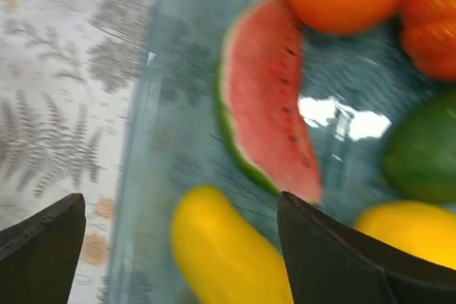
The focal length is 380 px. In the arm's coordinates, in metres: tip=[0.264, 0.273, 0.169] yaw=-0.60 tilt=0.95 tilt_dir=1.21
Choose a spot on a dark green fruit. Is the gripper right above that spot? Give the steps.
Dark green fruit: at (439, 155)
Where the gripper would land: (247, 187)
Gap right in the picture ≈ 0.114 m
Gap up in the picture ≈ 0.021 m
Picture right, in the arm's axes = (cos(yaw), sin(yaw)) = (cos(-0.60), sin(-0.60)) = (0.825, -0.565)
Picture up, in the arm's axes = (-sin(yaw), cos(yaw)) = (0.565, 0.825)
Move = gap right × picture right + gap up × picture up = 0.114 × (0.825, -0.565) + 0.021 × (0.565, 0.825) = (0.106, -0.047) m
New position = tip + move = (0.264, 0.273) + (0.106, -0.047) = (0.370, 0.226) m
Length of the move = √(0.106² + (-0.047)²) = 0.116 m
Lined up (within 0.02 m)? 0.116 ≥ 0.02, so no
